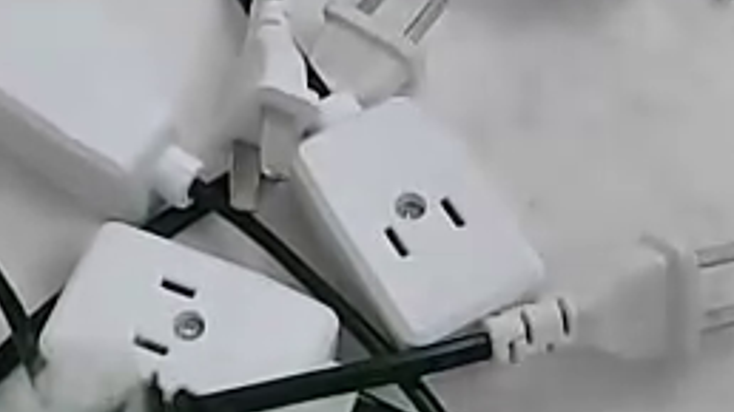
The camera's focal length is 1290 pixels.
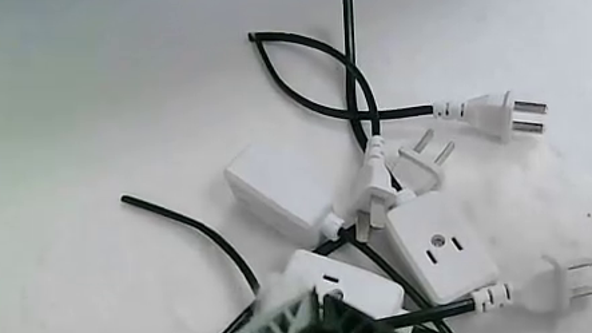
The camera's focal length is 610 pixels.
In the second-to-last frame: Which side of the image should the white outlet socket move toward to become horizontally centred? right
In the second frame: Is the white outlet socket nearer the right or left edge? right
